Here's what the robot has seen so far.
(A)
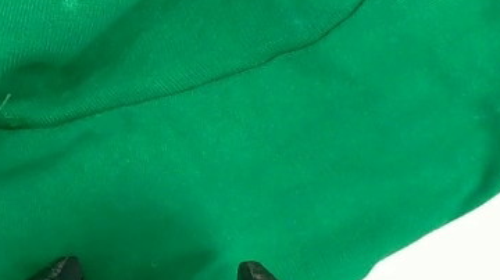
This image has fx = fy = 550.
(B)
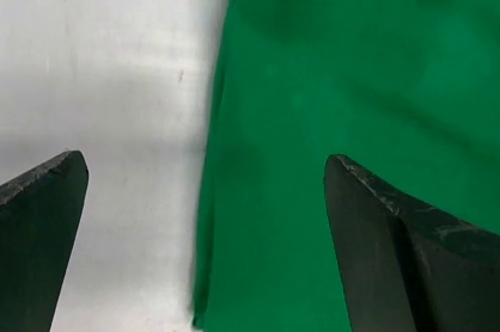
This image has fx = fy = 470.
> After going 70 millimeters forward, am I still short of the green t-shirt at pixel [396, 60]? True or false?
true
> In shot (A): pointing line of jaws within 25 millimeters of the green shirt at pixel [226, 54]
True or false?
false
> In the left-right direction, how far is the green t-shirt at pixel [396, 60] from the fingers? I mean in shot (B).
99 millimeters to the right
